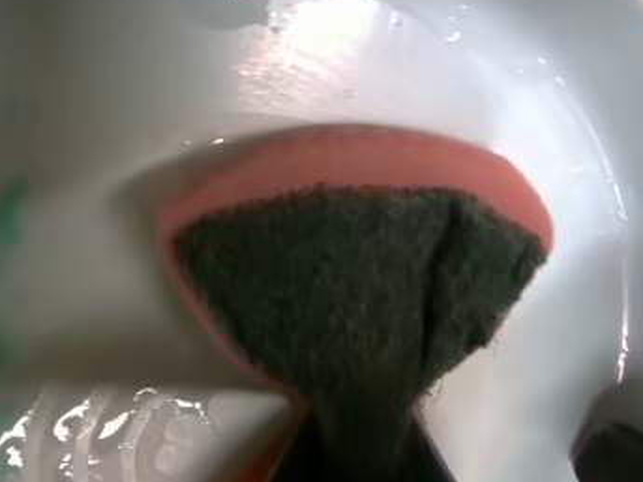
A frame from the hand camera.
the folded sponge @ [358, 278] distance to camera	8.8 cm
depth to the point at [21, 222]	8.9 cm
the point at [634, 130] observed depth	11.0 cm
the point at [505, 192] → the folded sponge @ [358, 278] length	3.6 cm
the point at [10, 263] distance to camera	9.0 cm
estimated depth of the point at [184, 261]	9.3 cm
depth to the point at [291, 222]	8.8 cm
